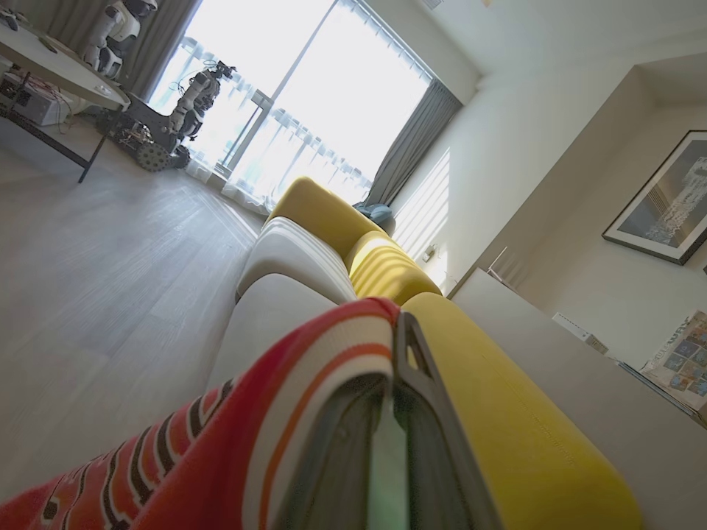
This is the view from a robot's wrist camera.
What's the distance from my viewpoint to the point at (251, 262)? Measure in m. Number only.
1.83
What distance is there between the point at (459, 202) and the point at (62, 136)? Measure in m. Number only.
2.59
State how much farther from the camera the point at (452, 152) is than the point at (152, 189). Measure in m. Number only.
0.65
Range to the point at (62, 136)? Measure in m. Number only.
2.40
